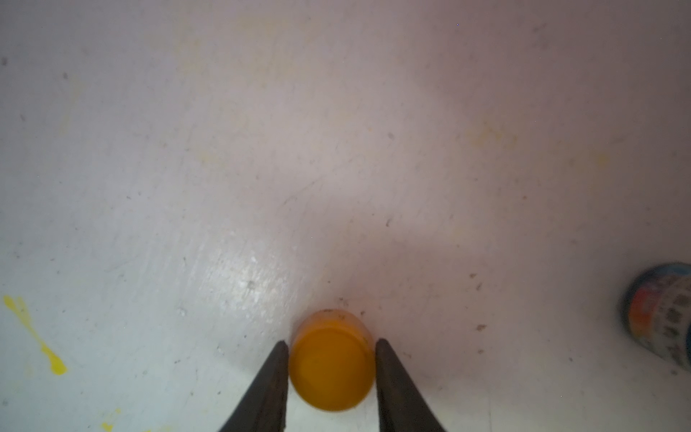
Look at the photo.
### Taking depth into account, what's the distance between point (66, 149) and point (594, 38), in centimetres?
20.1 centimeters

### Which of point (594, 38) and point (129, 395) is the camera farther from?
point (129, 395)

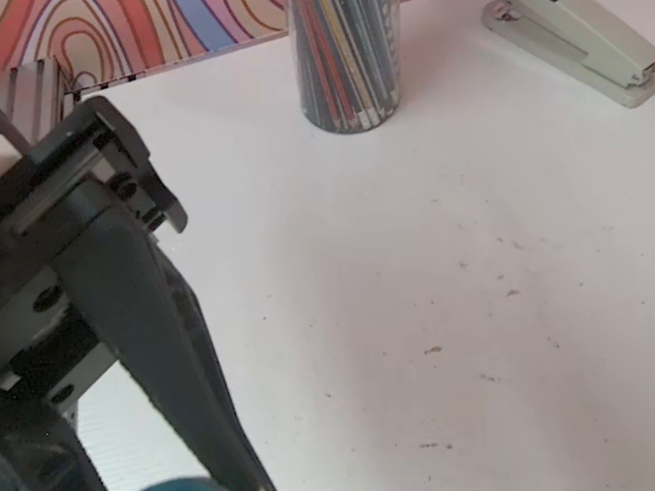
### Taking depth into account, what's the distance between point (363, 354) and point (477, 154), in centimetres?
17.7 centimeters

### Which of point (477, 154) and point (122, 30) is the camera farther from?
point (122, 30)

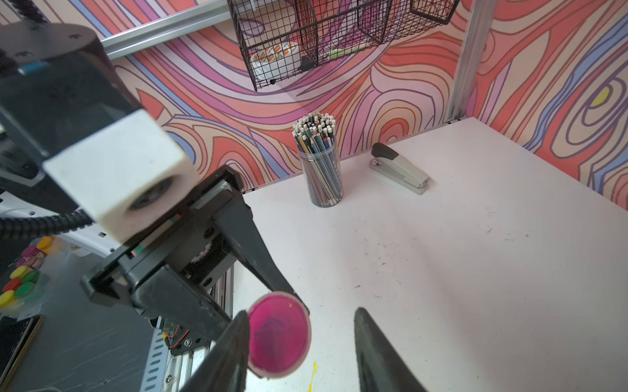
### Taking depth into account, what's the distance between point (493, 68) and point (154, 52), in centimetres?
78.8 centimeters

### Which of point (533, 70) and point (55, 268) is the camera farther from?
point (55, 268)

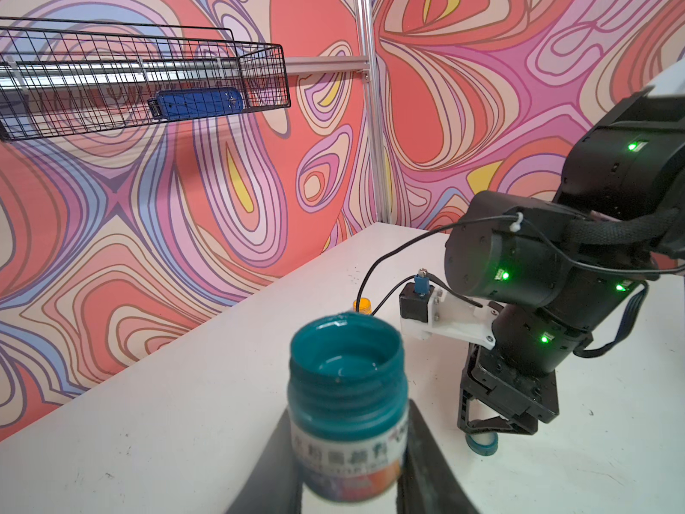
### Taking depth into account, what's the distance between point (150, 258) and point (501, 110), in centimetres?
80.0 centimeters

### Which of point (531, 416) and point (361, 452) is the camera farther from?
point (531, 416)

